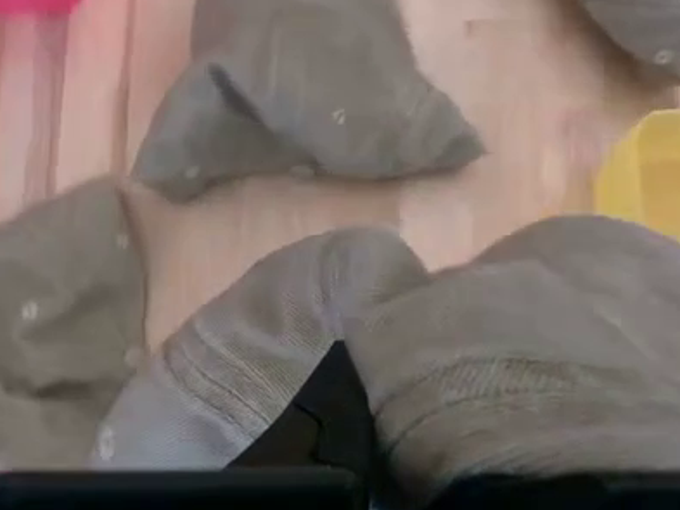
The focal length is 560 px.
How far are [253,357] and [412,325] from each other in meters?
0.04

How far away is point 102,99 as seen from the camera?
38.7 cm

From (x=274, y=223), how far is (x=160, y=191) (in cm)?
7.6

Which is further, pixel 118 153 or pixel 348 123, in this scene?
pixel 118 153

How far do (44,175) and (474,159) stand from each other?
28.9 cm

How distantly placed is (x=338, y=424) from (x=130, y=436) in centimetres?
8.5

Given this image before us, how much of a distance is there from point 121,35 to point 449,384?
0.40 m

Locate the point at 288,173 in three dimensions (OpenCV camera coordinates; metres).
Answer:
(-0.034, -0.053, 0.367)

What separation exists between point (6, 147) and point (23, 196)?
0.126 feet

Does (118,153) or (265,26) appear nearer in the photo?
(265,26)

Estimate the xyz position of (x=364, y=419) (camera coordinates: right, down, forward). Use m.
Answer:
(0.003, 0.021, 0.071)

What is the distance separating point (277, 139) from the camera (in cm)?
33.2

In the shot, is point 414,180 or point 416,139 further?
point 414,180

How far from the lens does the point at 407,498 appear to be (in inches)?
3.18

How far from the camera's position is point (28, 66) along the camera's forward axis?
0.39 meters

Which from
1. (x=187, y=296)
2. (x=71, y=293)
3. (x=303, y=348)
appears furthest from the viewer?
(x=187, y=296)

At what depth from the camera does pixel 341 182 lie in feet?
1.24

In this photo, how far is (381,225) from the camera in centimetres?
37.4

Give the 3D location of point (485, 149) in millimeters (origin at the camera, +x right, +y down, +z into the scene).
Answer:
(89, -65, 350)

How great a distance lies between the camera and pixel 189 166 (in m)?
0.34

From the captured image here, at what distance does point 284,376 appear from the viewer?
11.5 centimetres

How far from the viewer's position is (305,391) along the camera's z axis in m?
0.08

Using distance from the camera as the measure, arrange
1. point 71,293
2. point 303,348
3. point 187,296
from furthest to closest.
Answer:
point 187,296 > point 71,293 > point 303,348
